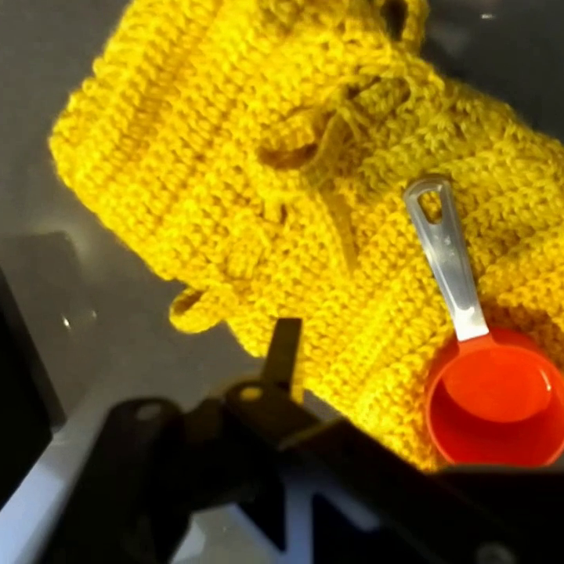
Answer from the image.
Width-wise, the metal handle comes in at 16 mm.
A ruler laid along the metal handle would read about 71 mm.
